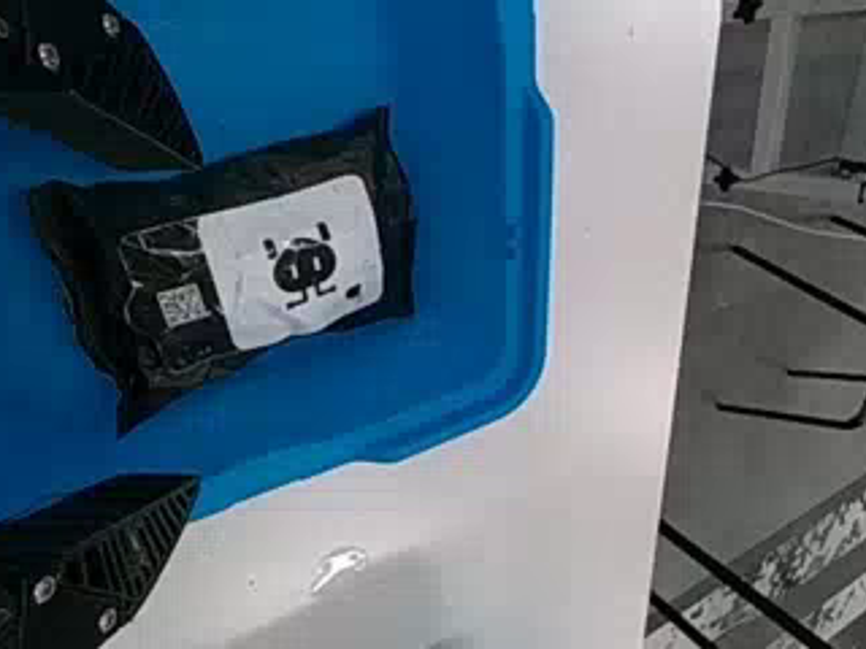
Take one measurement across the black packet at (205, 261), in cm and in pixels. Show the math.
Physical size ≈ 13.7 cm
Opposite edges: (69, 315), (407, 184)
Size in pixels = sqrt((407 - 69)^2 + (315 - 184)^2) = 362 px
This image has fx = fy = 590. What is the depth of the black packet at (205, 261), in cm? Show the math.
Distance from the camera = focal length * physical size / size in pixels = 590 * 13.7 / 362 = 22.3 cm
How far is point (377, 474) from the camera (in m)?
0.32
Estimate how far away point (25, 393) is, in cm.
20.9
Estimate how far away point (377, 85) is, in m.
0.24
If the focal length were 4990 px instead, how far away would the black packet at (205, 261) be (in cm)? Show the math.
Distance from the camera = focal length * physical size / size in pixels = 4990 * 13.7 / 362 = 188.8 cm
